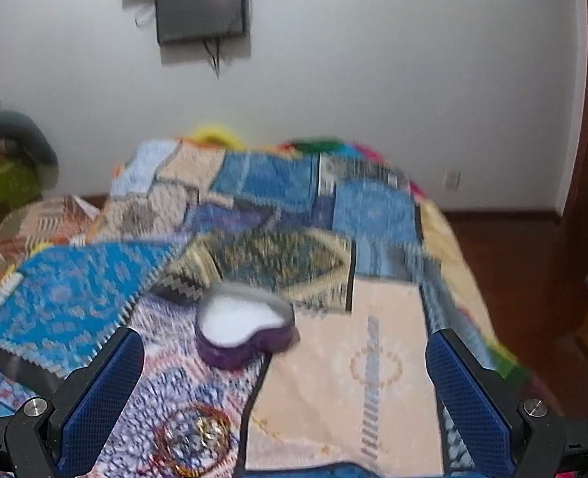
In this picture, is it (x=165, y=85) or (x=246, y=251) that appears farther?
(x=165, y=85)

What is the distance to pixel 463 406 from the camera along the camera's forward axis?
0.085 meters

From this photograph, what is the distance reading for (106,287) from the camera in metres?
0.405

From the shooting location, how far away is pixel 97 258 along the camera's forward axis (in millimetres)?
452

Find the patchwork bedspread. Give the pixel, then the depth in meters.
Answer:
(383, 362), 0.332 meters

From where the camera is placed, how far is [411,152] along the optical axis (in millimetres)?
1651

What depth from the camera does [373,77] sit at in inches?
57.52

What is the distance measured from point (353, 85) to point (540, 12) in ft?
3.939

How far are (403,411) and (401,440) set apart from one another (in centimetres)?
3.3

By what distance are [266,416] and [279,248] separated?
26.2 centimetres

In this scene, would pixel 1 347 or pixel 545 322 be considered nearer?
pixel 1 347

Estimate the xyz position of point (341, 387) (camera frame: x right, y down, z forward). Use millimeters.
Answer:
(45, 138, 305)

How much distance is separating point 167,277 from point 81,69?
1555mm

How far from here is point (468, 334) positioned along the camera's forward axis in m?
0.380

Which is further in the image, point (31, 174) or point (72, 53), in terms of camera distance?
point (31, 174)

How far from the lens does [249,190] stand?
0.849 metres

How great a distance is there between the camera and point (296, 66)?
1.429 meters

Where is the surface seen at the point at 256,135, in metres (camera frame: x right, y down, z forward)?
(-0.173, -0.483, 1.583)
